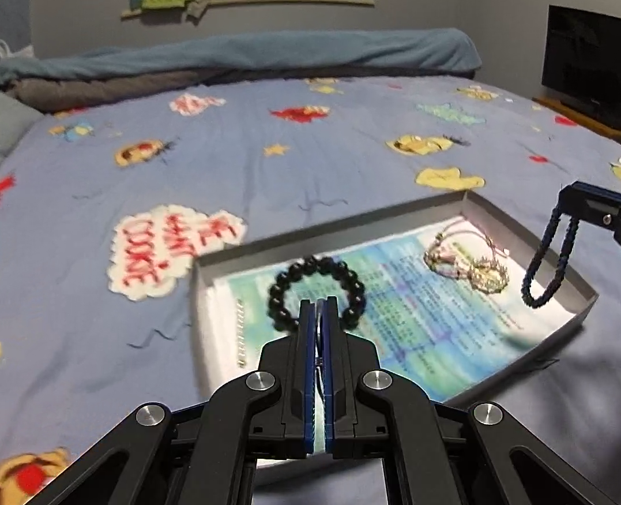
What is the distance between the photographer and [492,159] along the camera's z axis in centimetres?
51.3

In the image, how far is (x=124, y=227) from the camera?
1.232 feet

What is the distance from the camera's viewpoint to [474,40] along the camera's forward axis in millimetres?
1921

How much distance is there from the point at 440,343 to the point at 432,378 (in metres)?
0.033

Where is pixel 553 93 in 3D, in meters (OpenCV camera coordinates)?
(1.249, -0.788, 1.373)

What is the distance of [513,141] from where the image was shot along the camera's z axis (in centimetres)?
58.3

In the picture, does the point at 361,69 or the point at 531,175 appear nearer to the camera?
the point at 531,175

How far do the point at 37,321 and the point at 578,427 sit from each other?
44.0 centimetres

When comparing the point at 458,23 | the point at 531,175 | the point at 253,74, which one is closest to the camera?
the point at 531,175

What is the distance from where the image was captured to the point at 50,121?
724 mm

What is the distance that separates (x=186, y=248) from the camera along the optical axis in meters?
0.346

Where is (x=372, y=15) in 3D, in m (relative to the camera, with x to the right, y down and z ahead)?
(0.411, -1.571, 1.959)

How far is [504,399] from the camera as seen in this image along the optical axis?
0.660 ft

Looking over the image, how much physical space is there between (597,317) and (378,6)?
7.879 ft

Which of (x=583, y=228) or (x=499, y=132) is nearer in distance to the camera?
(x=583, y=228)

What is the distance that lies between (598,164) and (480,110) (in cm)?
33.6

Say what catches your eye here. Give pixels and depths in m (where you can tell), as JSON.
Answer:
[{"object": "rolled blue duvet", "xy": [234, 56], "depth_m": 0.960}, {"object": "black bead bracelet", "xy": [317, 299]}, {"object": "dark blue beaded bracelet", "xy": [548, 261]}, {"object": "black screen", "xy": [606, 71], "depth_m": 0.974}, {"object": "small silver chain", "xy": [240, 330]}, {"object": "shallow grey tray", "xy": [583, 290], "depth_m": 0.234}]

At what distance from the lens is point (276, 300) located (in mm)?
281
